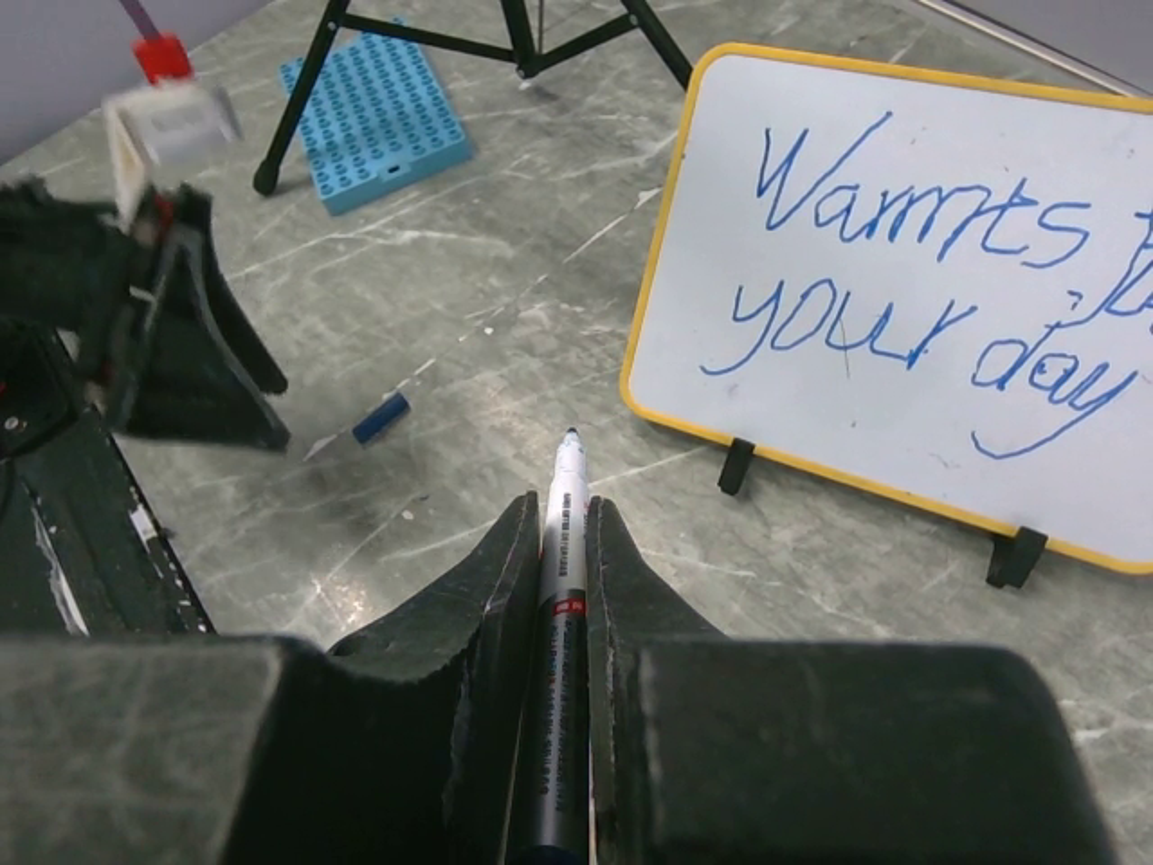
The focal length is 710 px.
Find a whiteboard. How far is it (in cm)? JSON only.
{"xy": [898, 287], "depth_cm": 36.6}
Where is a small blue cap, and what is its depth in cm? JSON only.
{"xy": [393, 406], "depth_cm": 48.1}
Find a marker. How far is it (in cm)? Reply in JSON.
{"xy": [550, 792], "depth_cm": 9.1}
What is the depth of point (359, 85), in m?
0.621
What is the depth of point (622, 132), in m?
0.574
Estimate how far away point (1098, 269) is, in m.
0.333
